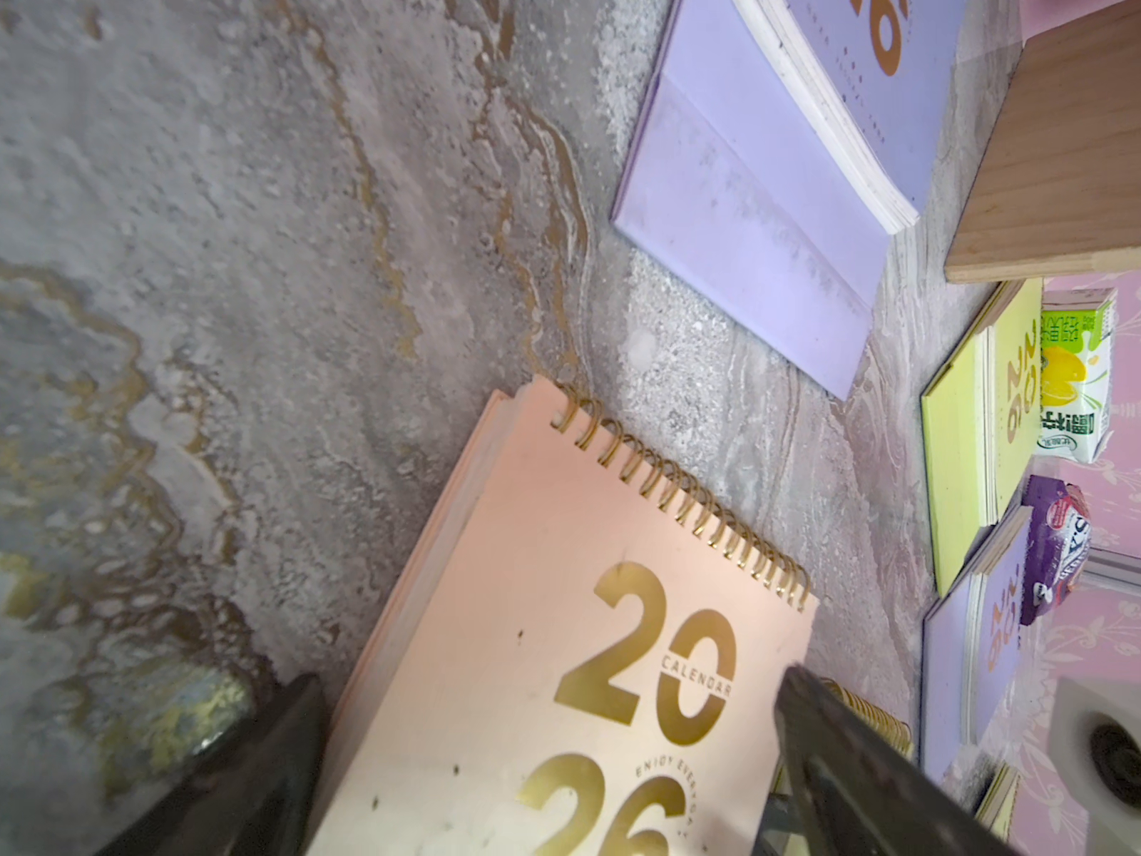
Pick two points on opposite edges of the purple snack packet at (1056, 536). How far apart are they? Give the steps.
Physical span ≈ 11.9 cm
Opposite edges: (1055, 605), (1057, 478)
Apparent span = √((1057 − 1055)² + (605 − 478)²) = 127 px
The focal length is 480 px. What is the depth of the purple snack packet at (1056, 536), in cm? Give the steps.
Distance from the camera = focal length × physical span ÷ apparent span = 480 × 11.9 ÷ 127 = 45.0 cm
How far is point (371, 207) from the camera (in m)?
0.094
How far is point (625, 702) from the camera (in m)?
0.123
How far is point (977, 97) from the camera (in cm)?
28.5
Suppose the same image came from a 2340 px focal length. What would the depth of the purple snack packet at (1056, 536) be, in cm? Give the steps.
Distance from the camera = focal length × physical span ÷ apparent span = 2340 × 11.9 ÷ 127 = 219.3 cm
